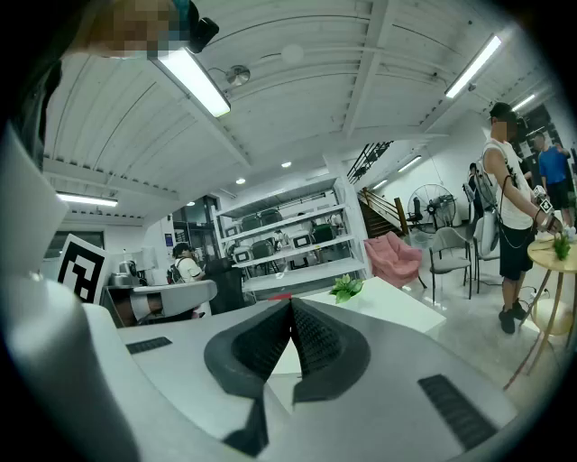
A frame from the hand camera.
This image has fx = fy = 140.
From the viewpoint, the spot at pixel (360, 122) is farther than the plant at (347, 287) by approximately 1.41 m.
From the lens, the spot at pixel (307, 193) is about 2.30 m away.
The spot at pixel (334, 263) appears at a camera distance of 2.18 m.
